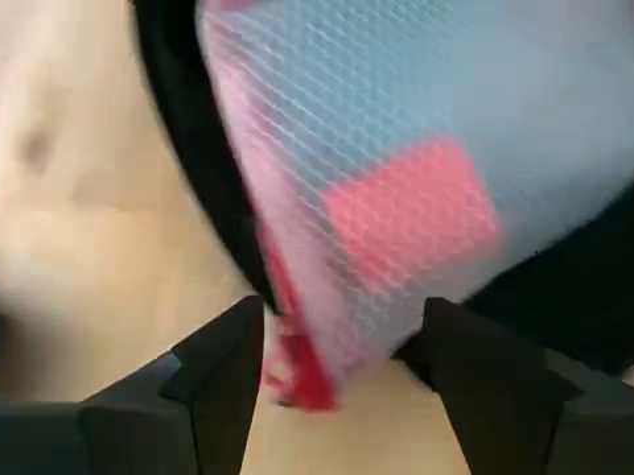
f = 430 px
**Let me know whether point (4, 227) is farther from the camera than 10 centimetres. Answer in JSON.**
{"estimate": true}

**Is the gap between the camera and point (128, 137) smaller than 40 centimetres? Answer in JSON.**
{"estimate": true}

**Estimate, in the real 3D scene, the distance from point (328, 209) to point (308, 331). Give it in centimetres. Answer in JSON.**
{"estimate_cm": 4.0}

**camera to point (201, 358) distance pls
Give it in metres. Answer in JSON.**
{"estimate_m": 0.070}

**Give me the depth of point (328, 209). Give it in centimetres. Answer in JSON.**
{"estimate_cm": 13.9}

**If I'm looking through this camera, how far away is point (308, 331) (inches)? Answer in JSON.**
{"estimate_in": 5.3}

